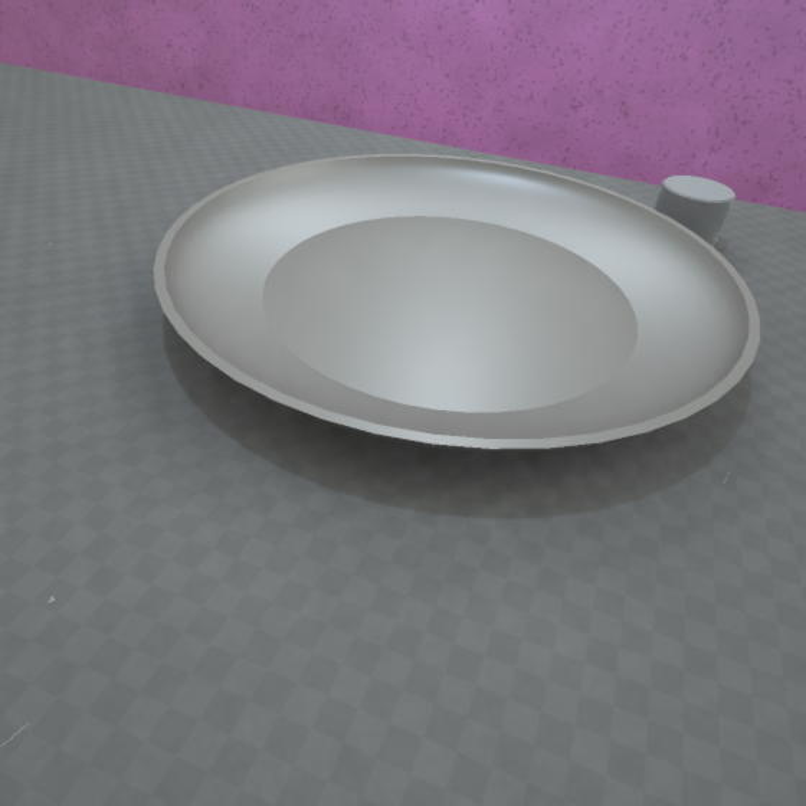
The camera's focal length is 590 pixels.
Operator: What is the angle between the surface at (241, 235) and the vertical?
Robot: 63°
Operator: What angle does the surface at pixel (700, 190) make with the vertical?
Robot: 89°
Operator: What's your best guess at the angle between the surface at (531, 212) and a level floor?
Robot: 25°
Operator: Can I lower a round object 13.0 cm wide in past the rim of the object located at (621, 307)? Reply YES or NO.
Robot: YES
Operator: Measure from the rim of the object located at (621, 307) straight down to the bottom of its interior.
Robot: 2.3 cm
